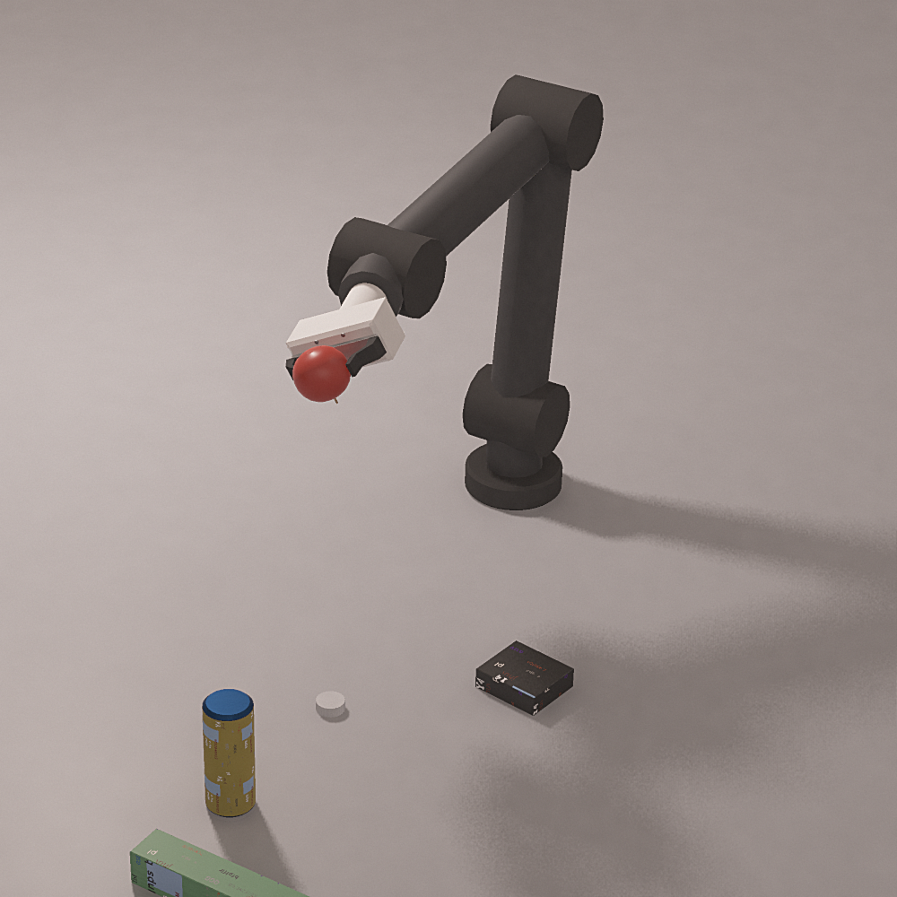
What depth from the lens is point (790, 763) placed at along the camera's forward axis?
105.13 inches

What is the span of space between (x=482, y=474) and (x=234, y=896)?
851mm

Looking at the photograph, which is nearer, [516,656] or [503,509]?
[516,656]

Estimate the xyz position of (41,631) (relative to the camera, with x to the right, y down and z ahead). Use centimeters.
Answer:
(-47.3, 21.2, 285.0)

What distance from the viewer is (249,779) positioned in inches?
100.54

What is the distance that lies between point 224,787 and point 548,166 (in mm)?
858

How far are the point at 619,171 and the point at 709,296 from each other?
1.472 feet

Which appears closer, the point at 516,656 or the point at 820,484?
the point at 516,656

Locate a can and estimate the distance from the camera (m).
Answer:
[229, 753], 2.521 m

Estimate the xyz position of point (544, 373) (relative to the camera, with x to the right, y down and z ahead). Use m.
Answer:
(0.119, -0.093, 3.046)

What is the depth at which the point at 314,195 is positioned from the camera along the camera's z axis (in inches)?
153.06

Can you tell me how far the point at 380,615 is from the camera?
9.492 feet

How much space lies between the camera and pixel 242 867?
8.004 ft

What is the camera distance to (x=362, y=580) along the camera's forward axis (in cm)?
295.5

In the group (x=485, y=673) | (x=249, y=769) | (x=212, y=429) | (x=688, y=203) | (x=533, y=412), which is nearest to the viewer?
(x=249, y=769)

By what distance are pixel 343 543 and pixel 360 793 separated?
487mm

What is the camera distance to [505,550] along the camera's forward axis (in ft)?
9.909

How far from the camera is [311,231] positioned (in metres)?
3.773
